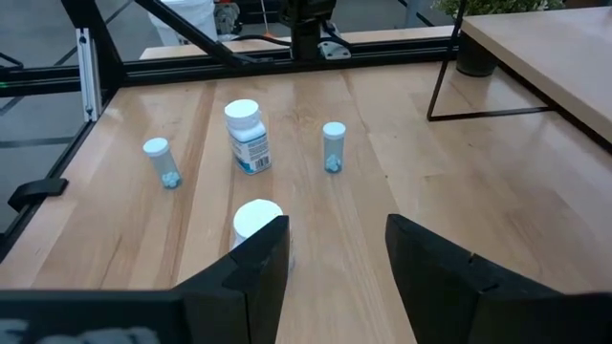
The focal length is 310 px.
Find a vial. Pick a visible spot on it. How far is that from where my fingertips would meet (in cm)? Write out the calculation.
Where the fingertips would meet: at (337, 226), depth ≈ 10.9 cm
Vial: at (156, 147), depth ≈ 34.5 cm
Ahead = object depth − fingertip depth = 34.5 − 10.9 = 23.6 cm
Right of the fingertips ≈ -18.0 cm
Down from the fingertips ≈ -4.8 cm
Straight-line distance = √(ahead² + right² + down²) = √(23.6² + (-18.0)² + (-4.8)²) = 30.1 cm
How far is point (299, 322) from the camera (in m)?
0.26
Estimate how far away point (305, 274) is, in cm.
29.5
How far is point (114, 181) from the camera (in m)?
0.40
